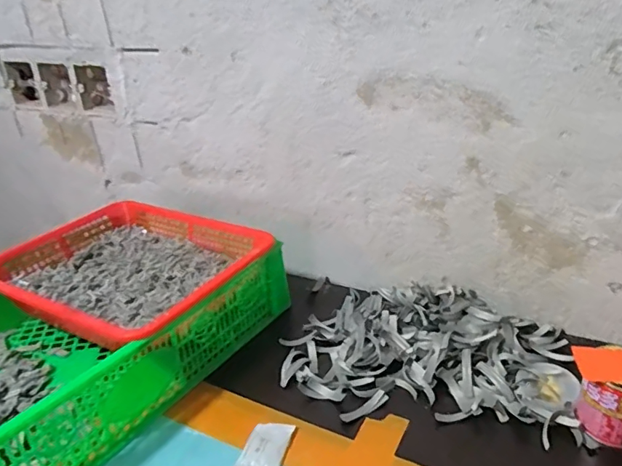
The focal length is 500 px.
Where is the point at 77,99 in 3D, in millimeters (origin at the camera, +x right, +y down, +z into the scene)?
(-376, -218, 888)

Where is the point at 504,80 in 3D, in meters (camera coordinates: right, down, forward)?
(0.208, -0.164, 0.520)

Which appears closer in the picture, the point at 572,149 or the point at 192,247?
the point at 572,149

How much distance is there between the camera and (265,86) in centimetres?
69.1

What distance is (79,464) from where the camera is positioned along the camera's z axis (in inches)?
18.95

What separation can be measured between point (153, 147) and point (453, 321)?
0.554 m

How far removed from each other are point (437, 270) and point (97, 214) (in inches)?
19.49

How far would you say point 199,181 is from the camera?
32.34 inches

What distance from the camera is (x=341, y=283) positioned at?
0.747 m

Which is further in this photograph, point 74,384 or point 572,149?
point 572,149

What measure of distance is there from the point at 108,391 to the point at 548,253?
492 mm

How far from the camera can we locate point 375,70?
59.4cm

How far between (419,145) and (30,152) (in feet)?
2.533

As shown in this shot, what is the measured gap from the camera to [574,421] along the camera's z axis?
1.505 feet

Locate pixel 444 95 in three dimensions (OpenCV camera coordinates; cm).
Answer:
(15.4, -15.7, 56.3)

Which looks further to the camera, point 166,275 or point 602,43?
point 166,275

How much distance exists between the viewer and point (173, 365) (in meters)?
0.552

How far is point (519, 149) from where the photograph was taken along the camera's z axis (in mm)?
540

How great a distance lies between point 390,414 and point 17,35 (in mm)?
843

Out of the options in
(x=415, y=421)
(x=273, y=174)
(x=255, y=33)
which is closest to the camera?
(x=415, y=421)

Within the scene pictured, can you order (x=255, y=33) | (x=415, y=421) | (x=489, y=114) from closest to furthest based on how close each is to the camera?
(x=415, y=421) < (x=489, y=114) < (x=255, y=33)

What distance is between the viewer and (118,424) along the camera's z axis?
1.663 ft

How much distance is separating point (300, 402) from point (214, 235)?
28.5 centimetres
